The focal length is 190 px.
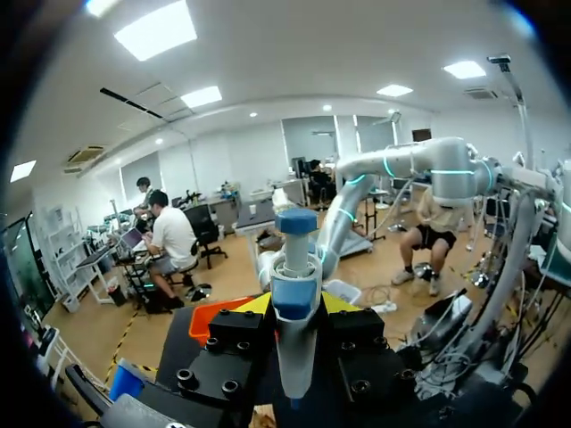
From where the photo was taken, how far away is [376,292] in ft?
5.352

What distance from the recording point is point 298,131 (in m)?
4.973

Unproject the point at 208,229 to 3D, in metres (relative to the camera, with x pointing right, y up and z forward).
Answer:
(-1.483, -0.108, 3.006)

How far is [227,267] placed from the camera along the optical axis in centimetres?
259.4

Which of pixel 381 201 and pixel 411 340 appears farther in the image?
pixel 381 201

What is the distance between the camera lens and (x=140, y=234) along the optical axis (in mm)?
1791

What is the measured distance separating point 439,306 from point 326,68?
10.105ft

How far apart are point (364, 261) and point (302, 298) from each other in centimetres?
231.8

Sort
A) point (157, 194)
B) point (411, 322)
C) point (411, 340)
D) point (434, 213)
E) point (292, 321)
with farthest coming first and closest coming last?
point (157, 194), point (434, 213), point (411, 322), point (411, 340), point (292, 321)

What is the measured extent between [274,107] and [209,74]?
2060 mm

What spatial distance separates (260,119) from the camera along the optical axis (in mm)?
4279

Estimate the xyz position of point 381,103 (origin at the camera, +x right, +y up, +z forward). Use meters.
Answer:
(2.151, 2.984, 3.685)

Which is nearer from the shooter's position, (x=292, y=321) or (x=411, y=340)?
(x=292, y=321)

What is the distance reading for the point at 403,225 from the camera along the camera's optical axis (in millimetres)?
2942

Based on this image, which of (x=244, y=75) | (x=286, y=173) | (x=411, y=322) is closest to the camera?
(x=411, y=322)

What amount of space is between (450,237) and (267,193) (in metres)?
3.037

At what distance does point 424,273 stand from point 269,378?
194.2 cm

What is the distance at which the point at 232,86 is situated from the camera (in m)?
2.204

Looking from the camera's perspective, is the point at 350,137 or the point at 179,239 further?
the point at 350,137

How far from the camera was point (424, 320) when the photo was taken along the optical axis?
0.843 m

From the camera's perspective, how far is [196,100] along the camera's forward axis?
2202 millimetres

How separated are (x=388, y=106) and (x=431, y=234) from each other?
4.229 m

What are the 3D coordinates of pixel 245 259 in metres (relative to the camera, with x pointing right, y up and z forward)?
(-0.737, -0.549, 2.738)
